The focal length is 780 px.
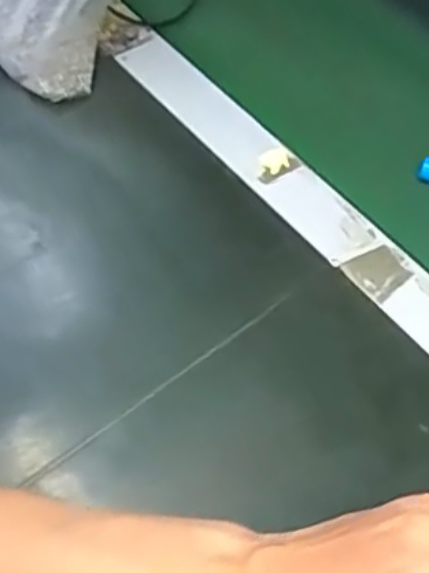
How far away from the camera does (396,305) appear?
0.442 meters

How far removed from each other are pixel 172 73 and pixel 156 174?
0.119 m

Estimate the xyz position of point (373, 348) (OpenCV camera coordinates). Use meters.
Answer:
(0.085, 0.033, 0.416)

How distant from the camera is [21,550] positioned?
1.031 ft

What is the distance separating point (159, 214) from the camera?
47.5 centimetres

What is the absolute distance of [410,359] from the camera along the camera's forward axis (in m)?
0.415

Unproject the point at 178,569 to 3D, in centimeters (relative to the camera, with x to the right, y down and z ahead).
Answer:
(-1.4, 11.1, 31.0)

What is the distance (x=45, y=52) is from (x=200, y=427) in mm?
263

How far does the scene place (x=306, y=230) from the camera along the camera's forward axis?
0.469m

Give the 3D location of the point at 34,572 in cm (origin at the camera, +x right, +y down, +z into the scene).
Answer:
(-7.0, 11.2, 31.1)

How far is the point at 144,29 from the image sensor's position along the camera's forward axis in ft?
1.781

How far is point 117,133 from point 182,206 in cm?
6.9

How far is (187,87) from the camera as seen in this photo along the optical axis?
57.9cm

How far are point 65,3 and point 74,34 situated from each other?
25mm

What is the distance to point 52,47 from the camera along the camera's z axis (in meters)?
0.498

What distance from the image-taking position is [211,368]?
1.374 feet
